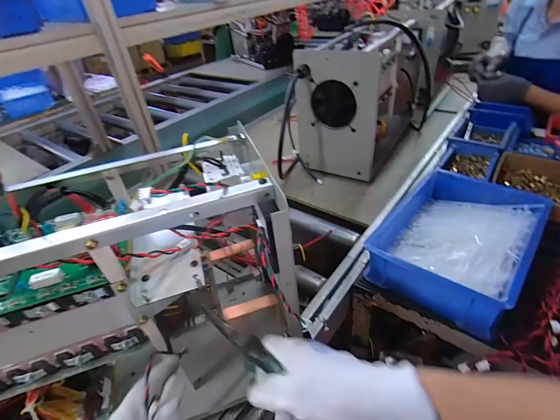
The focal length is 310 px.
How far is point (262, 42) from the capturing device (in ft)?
6.249

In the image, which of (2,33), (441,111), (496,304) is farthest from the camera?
(441,111)

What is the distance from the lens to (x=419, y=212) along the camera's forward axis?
24.74 inches

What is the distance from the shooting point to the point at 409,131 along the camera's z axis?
1040 mm

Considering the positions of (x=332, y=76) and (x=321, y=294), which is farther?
(x=332, y=76)

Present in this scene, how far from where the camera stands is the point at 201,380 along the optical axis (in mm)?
431

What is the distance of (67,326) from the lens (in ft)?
1.446

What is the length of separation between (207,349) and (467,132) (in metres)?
0.861

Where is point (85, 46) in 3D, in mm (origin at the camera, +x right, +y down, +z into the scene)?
(-454, -381, 718)

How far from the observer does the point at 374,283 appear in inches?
20.85

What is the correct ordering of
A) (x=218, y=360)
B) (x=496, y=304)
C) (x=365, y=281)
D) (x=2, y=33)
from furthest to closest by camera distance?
(x=2, y=33), (x=365, y=281), (x=218, y=360), (x=496, y=304)

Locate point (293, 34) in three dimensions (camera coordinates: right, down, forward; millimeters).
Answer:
(93, -1174, 2058)

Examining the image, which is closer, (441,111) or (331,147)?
(331,147)

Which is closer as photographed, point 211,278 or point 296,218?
point 211,278

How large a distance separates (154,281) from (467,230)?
1.731 feet

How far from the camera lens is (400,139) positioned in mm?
991

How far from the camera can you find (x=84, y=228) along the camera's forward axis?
25.8 cm

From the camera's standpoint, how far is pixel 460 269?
0.487 m

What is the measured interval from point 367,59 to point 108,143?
0.930 meters

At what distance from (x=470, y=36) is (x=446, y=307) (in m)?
1.972

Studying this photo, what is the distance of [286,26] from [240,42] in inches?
12.87

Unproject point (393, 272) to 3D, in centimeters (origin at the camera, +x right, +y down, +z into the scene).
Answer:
(17.9, 9.9, 48.7)

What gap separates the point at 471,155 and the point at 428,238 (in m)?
0.333
